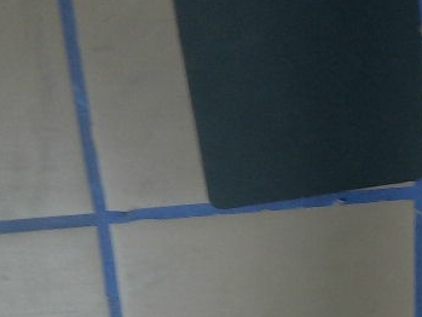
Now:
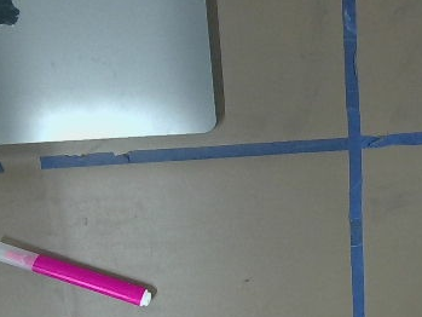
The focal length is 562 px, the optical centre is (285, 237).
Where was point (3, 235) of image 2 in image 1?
out of view
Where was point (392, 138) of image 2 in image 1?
[141, 212]
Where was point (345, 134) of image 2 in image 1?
[91, 210]
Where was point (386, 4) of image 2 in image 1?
[116, 76]
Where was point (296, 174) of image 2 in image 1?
[45, 251]
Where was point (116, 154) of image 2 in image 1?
out of view
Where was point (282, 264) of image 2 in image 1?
out of view
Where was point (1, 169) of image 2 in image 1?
out of view
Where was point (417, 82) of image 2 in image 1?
[160, 156]
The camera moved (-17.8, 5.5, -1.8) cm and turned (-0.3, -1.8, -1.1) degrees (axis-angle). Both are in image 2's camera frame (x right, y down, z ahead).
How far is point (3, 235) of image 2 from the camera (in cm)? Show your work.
In image 1: out of view, so can't triangulate
Depth ≈ 46.6 cm
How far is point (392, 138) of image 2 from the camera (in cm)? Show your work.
In image 1: (141, 212)
Lens distortion: small
With the camera's turn undone = (141, 212) rotated by (0.3, 1.8, 1.1) degrees = (160, 207)
Disparity in x = 160 − 392 = -232 px
Pixels from centre = 160 − 285 = -125 px
Depth = (focal length × move right − pixels from centre × move ahead) ÷ disparity = (562 × (-17.8) − (-125) × (-1.8)) ÷ (-232) = (-10003.6 − 225) ÷ (-232) = -10228.6 ÷ (-232) = 44.1 cm
